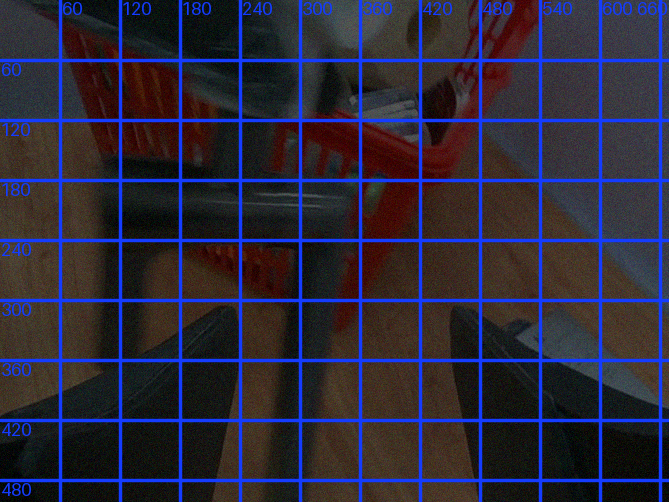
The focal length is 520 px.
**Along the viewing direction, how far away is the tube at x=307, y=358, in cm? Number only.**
20

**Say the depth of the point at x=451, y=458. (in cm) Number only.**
43

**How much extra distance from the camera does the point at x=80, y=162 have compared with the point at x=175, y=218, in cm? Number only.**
43

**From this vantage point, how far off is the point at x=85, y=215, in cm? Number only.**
53

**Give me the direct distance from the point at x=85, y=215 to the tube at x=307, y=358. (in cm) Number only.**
42

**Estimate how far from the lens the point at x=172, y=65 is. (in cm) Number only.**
13

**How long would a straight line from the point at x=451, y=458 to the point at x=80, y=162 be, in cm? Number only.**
49

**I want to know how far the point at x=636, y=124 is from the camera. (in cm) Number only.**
61

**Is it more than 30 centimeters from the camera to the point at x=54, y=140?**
yes

